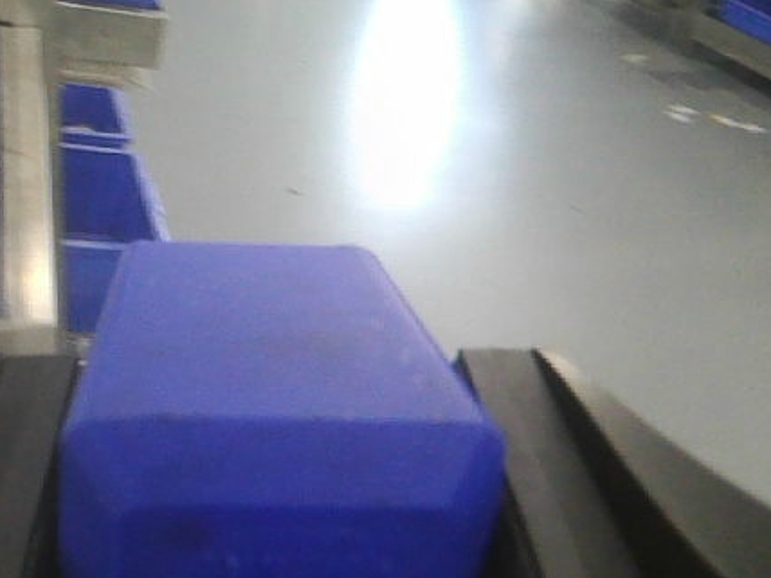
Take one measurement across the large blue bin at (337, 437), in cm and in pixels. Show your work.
True size ≈ 4.0 cm
Endpoints: (62, 437), (501, 437)
Size in the image = 501 - 62 = 439 px
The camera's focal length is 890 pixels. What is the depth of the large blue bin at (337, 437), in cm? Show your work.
Depth = focal length × true size / size in the image = 890 × 4.0 / 439 = 8.1 cm
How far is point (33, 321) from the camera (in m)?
0.498
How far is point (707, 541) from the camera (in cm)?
7.3
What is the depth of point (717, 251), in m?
2.581
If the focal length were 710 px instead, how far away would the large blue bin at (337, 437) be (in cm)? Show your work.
Depth = focal length × true size / size in the image = 710 × 4.0 / 439 = 6.5 cm
